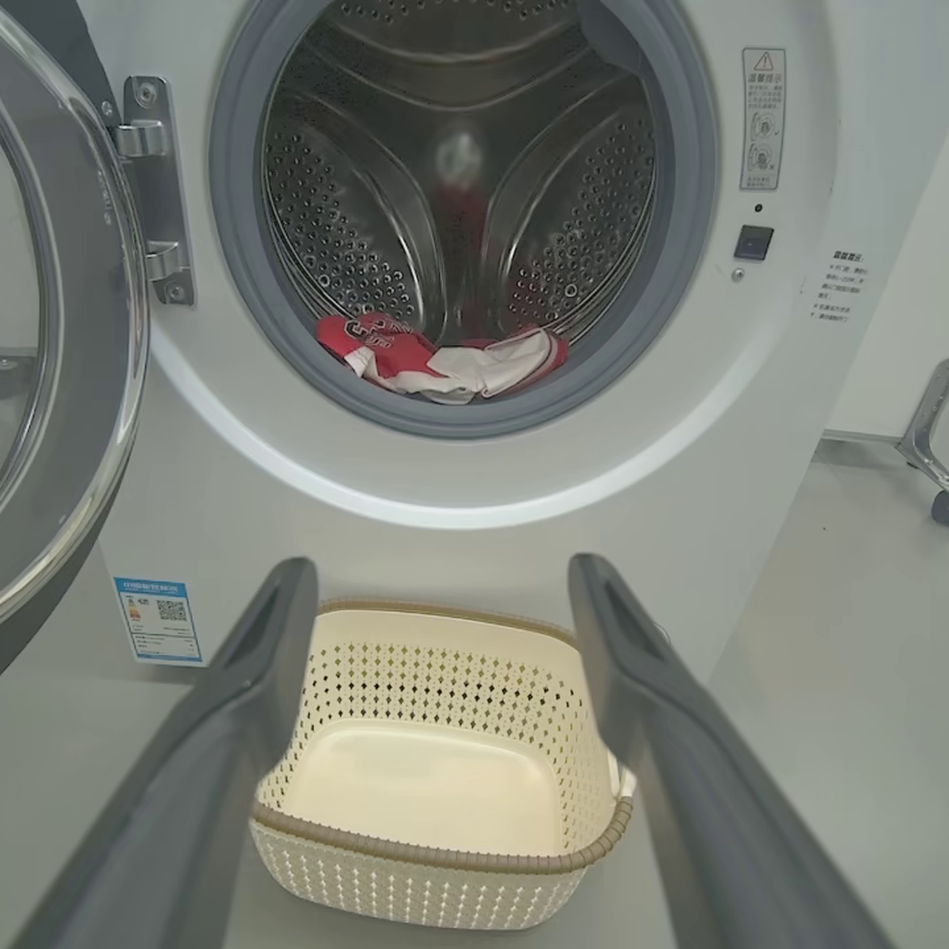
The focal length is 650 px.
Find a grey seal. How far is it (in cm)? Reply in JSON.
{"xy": [498, 418], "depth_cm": 46.8}
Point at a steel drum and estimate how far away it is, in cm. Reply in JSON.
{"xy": [459, 170], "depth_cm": 66.7}
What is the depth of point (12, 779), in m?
0.500
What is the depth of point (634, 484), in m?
0.477
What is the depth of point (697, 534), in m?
0.504
